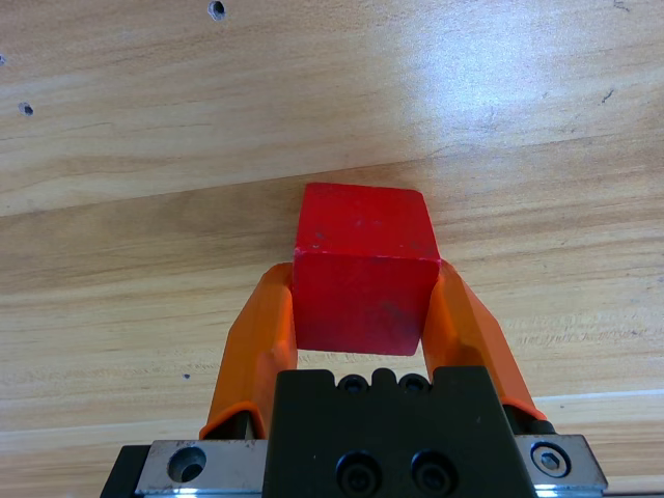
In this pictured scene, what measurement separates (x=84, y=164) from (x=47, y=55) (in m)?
0.04

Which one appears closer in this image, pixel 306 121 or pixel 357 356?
pixel 306 121

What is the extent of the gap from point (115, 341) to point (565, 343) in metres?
0.21

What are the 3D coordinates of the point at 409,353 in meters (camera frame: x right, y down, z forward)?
(0.026, 0.034, 0.137)

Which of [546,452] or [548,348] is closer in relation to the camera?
[546,452]

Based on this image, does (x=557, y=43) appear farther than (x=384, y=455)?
Yes

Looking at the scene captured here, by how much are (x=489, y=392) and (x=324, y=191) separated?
0.08 m

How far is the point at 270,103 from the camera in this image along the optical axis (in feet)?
0.41

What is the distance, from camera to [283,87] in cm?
12.3

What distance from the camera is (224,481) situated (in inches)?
2.89

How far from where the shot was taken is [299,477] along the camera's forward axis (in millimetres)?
63

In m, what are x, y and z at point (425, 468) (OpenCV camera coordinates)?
(0.016, 0.036, 0.067)

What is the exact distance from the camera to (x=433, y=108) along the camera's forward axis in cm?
12.5

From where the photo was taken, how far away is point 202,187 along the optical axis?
144 millimetres

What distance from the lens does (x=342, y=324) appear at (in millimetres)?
129

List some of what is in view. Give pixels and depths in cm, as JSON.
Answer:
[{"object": "red cube", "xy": [363, 270], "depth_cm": 11.6}]

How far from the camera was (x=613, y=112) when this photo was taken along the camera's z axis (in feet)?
0.41

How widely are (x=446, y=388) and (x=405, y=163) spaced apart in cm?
8.0
